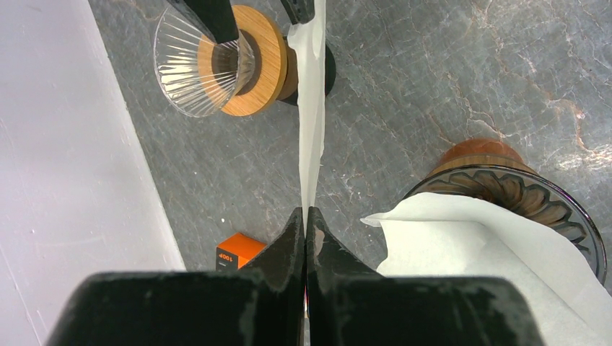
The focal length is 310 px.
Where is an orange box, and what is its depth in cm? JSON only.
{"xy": [241, 248], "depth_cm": 49.7}
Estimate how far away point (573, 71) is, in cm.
29.3
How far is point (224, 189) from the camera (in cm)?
53.6
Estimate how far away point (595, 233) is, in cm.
15.2
